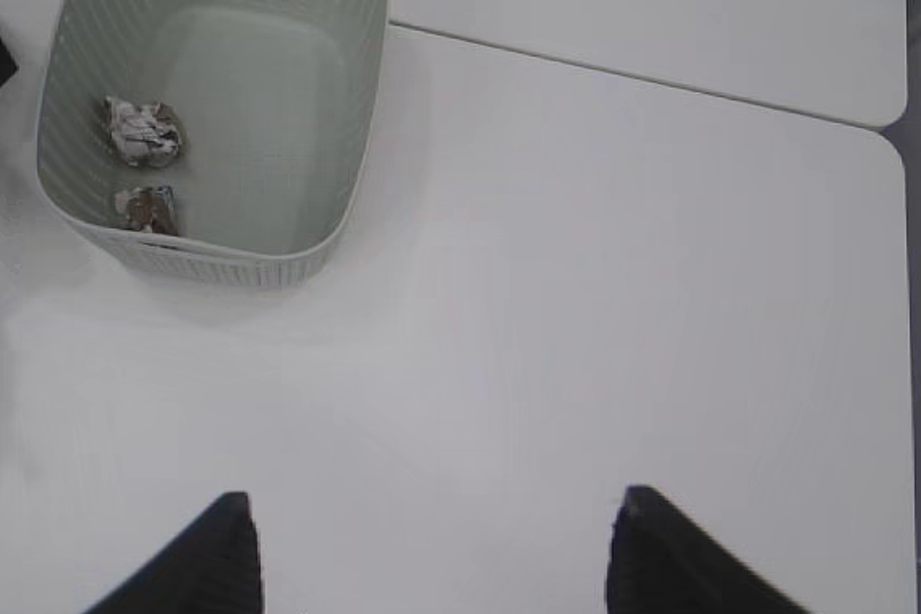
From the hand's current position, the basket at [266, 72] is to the left.
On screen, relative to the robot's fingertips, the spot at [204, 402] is higher.
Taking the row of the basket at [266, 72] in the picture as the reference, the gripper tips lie below it.
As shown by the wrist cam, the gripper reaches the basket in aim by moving up.
